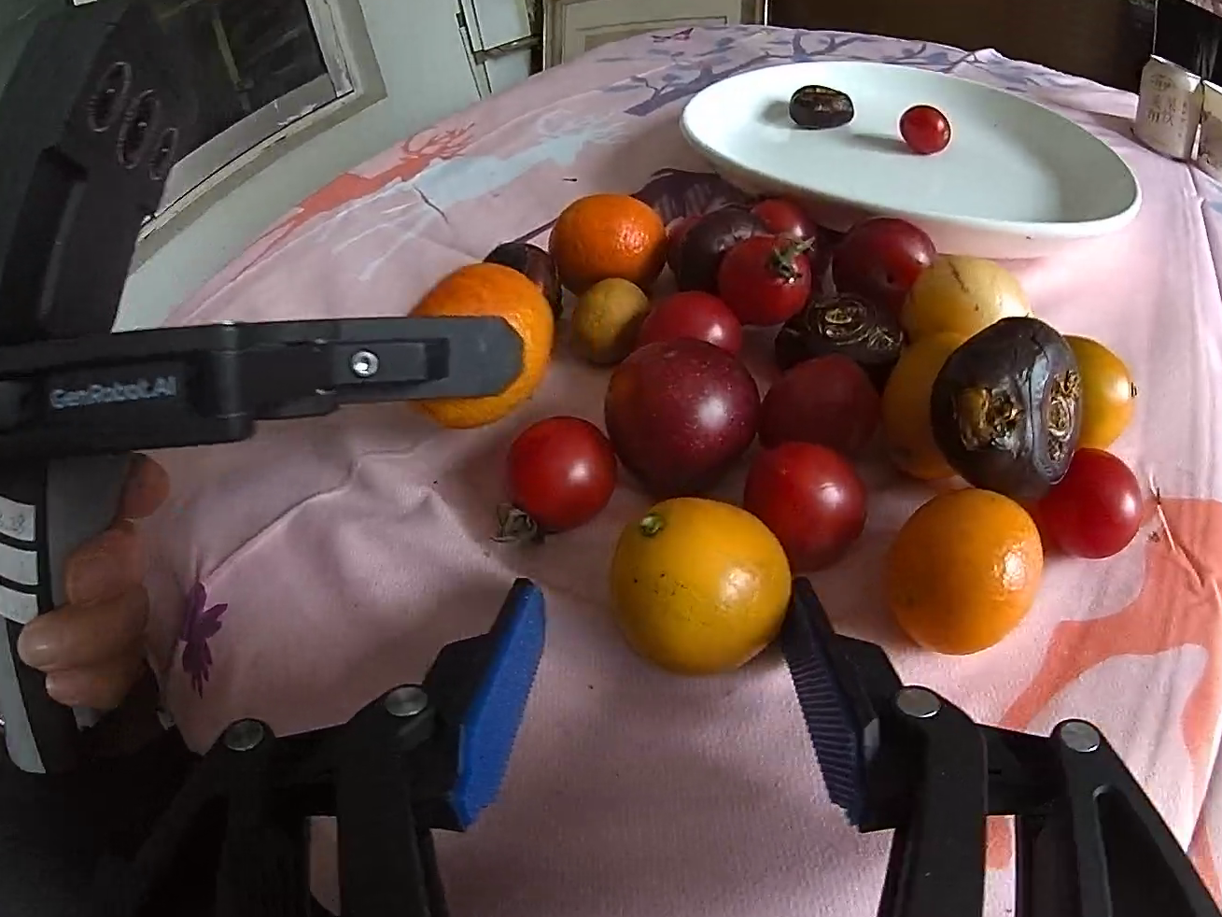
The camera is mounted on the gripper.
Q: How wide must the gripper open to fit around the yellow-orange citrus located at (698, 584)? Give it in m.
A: 0.036 meters
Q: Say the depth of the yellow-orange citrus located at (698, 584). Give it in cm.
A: 10.3 centimeters
